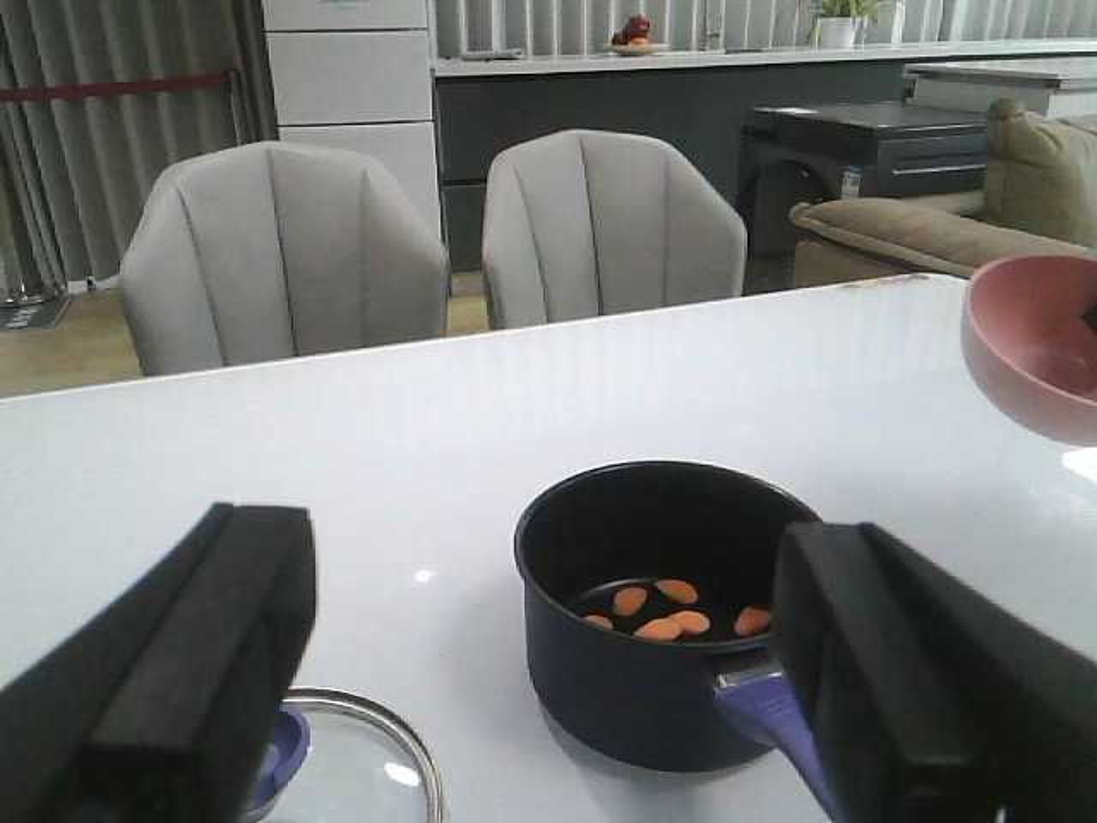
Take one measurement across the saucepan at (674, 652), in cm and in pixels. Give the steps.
Real size ≈ 17.7 cm
Edge pixels: (663, 462), (681, 770)
Apparent size = √((681 - 663)² + (770 - 462)²) = 309 px
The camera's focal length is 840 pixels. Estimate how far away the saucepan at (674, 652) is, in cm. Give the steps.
Depth = focal length × real size / apparent size = 840 × 17.7 / 309 = 48.1 cm
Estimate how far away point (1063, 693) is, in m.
0.07
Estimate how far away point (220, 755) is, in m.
0.08
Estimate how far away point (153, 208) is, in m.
1.27
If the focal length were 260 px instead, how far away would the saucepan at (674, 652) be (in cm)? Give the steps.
Depth = focal length × real size / apparent size = 260 × 17.7 / 309 = 14.9 cm
